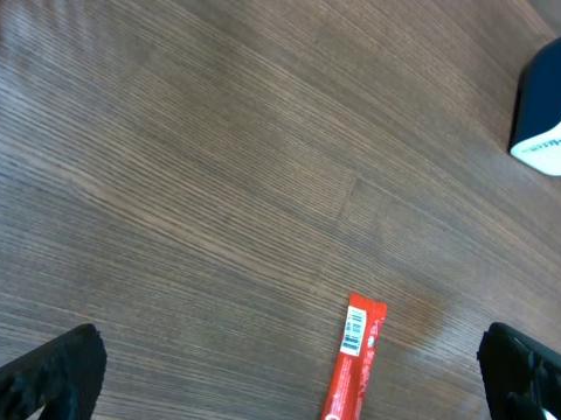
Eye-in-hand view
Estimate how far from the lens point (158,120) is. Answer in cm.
Roughly 22.9 cm.

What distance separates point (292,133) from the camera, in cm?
About 26.6 cm from the camera.

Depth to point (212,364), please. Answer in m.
Roughly 0.234 m.

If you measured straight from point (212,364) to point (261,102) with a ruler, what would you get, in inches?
Best guess: 6.8 in.

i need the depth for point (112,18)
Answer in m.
Estimated at 0.221 m.

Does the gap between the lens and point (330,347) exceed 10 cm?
yes

